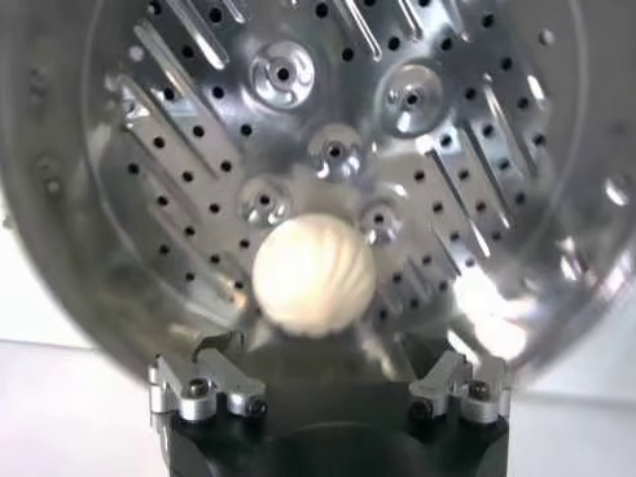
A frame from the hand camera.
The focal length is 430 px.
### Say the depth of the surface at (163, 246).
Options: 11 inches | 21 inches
11 inches

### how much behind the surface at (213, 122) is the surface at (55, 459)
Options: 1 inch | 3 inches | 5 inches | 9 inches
5 inches

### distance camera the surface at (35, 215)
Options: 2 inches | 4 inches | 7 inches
7 inches

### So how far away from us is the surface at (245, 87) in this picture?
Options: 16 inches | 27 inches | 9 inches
9 inches

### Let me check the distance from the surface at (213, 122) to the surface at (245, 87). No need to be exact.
1 inch

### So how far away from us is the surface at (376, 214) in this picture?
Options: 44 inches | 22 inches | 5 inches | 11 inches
11 inches

